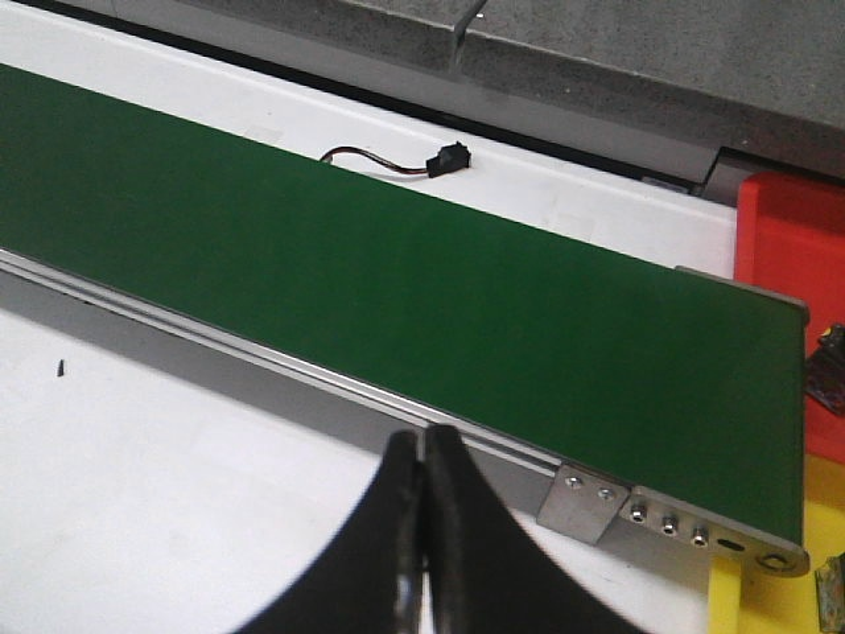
In the end effector's own frame, reaching the yellow tray near x=753, y=601 takes a move of 17 cm right, 19 cm down and 17 cm forward.
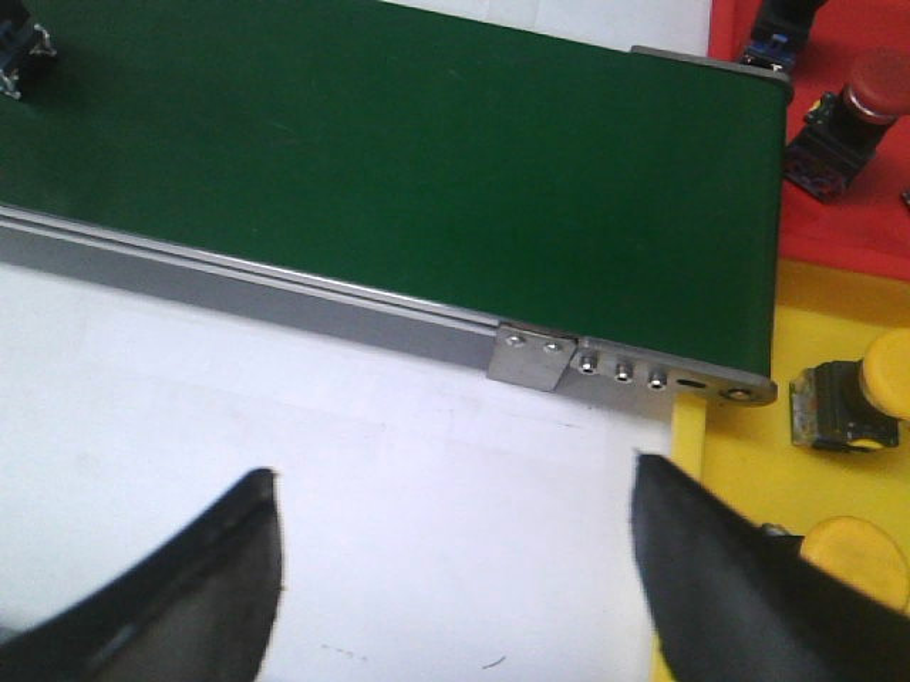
In the end effector's own frame, reaching the red button near x=853, y=115 takes a move of 19 cm right, 5 cm up and 25 cm forward.
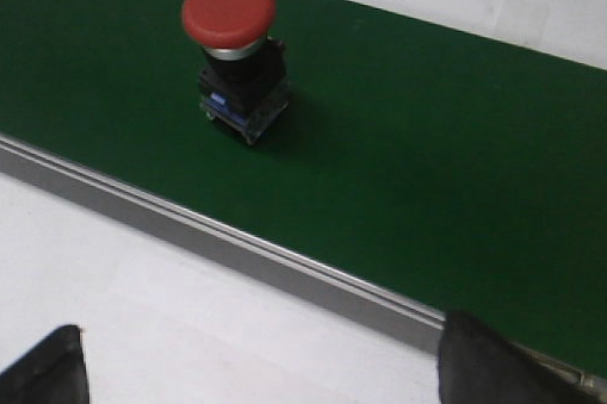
In the end effector's own frame, reaching the red button near x=234, y=56 takes a move of 1 cm left, 4 cm up and 14 cm forward.
